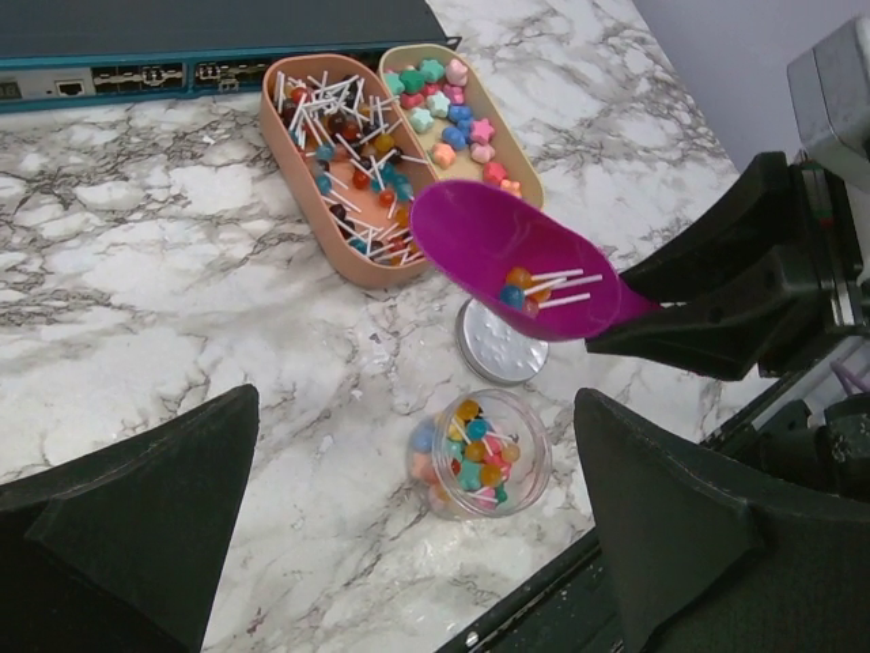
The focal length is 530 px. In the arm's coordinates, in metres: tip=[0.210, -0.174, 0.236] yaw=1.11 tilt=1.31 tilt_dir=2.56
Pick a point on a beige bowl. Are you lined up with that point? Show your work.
Beige bowl: pixel (360, 271)
Spot straight below the gripper: (283, 492)
Offset right in the image ≈ 0.034 m
Offset up in the image ≈ 0.153 m
Image right, in the arm's axes = (cos(yaw), sin(yaw)) = (cos(1.11), sin(1.11)) = (0.445, 0.896)
Image up, in the arm's axes = (-sin(yaw), cos(yaw)) = (-0.896, 0.445)
Move = offset right × image right + offset up × image up = 0.034 × (0.445, 0.896) + 0.153 × (-0.896, 0.445) = (-0.122, 0.099) m
New position = tip + move = (0.210, -0.174) + (-0.122, 0.099) = (0.088, -0.075) m
Distance to move = √((-0.122)² + 0.099²) = 0.157 m
Lined up (within 0.02 m)? 0.157 ≥ 0.02, so no
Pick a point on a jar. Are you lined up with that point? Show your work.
Jar: pixel (479, 456)
Spot straight below the gripper: (283, 492)
Offset right in the image ≈ 0.121 m
Offset up in the image ≈ 0.026 m
Image right, in the arm's axes = (cos(yaw), sin(yaw)) = (cos(1.11), sin(1.11)) = (0.445, 0.896)
Image up, in the arm's axes = (-sin(yaw), cos(yaw)) = (-0.896, 0.445)
Move = offset right × image right + offset up × image up = 0.121 × (0.445, 0.896) + 0.026 × (-0.896, 0.445) = (0.031, 0.120) m
New position = tip + move = (0.210, -0.174) + (0.031, 0.120) = (0.241, -0.054) m
Distance to move = √(0.031² + 0.120²) = 0.124 m
Lined up (within 0.02 m)? 0.124 ≥ 0.02, so no
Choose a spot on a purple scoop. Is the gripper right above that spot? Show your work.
Purple scoop: pixel (476, 231)
Spot straight below the gripper: (283, 492)
Offset right in the image ≈ 0.055 m
Offset up in the image ≈ 0.108 m
Image right, in the arm's axes = (cos(yaw), sin(yaw)) = (cos(1.11), sin(1.11)) = (0.445, 0.896)
Image up, in the arm's axes = (-sin(yaw), cos(yaw)) = (-0.896, 0.445)
Move = offset right × image right + offset up × image up = 0.055 × (0.445, 0.896) + 0.108 × (-0.896, 0.445) = (-0.072, 0.097) m
New position = tip + move = (0.210, -0.174) + (-0.072, 0.097) = (0.138, -0.077) m
Distance to move = √((-0.072)² + 0.097²) = 0.121 m
Lined up (within 0.02 m)? 0.121 ≥ 0.02, so no
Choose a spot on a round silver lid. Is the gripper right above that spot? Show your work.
Round silver lid: pixel (506, 357)
Spot straight below the gripper: (283, 492)
Offset right in the image ≈ 0.164 m
Offset up in the image ≈ 0.114 m
Image right, in the arm's axes = (cos(yaw), sin(yaw)) = (cos(1.11), sin(1.11)) = (0.445, 0.896)
Image up, in the arm's axes = (-sin(yaw), cos(yaw)) = (-0.896, 0.445)
Move = offset right × image right + offset up × image up = 0.164 × (0.445, 0.896) + 0.114 × (-0.896, 0.445) = (-0.029, 0.198) m
New position = tip + move = (0.210, -0.174) + (-0.029, 0.198) = (0.181, 0.024) m
Distance to move = √((-0.029)² + 0.198²) = 0.200 m
Lined up (within 0.02 m)? 0.200 ≥ 0.02, so no
